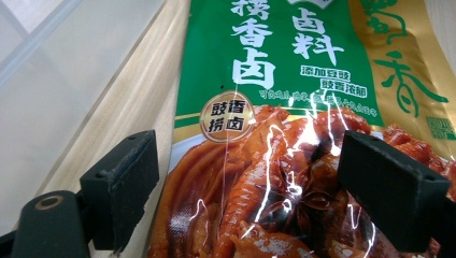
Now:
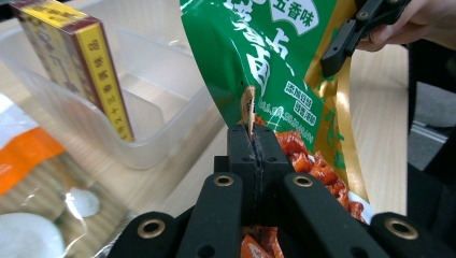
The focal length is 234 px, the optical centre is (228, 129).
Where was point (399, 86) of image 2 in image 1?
out of view
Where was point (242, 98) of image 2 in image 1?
moved
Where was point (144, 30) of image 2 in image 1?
out of view
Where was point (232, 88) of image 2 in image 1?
moved
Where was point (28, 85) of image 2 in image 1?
out of view
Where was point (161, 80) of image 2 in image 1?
out of view
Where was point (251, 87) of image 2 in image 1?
moved
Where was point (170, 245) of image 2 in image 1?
on the gripper
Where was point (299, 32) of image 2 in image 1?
moved
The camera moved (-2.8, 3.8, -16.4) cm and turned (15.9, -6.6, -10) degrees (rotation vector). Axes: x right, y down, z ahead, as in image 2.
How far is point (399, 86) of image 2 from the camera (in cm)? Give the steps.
Same point in image 1: out of view, so can't triangulate
Estimated depth ≈ 35.9 cm
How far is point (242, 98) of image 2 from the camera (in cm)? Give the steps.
Same point in image 1: it moved, so can't triangulate
Estimated depth ≈ 12.1 cm
